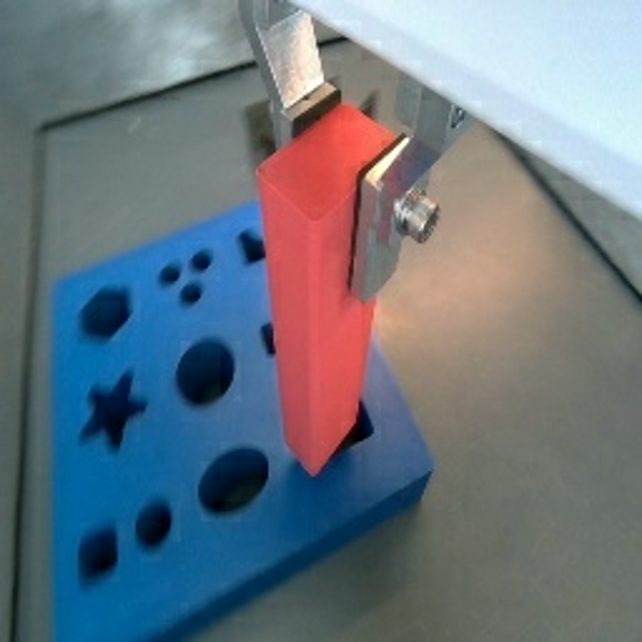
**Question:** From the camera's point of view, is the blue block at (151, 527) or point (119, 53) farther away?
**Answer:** Point (119, 53)

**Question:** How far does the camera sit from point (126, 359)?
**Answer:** 29.0 cm

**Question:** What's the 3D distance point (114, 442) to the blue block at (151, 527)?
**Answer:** 5.5 cm

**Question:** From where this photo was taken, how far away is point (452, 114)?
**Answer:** 9.5 cm

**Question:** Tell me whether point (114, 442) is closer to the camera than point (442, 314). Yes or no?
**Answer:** Yes

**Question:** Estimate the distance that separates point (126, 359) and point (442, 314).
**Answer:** 26.7 cm

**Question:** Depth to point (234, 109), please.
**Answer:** 51.9 cm

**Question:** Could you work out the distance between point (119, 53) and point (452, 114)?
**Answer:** 62.9 cm

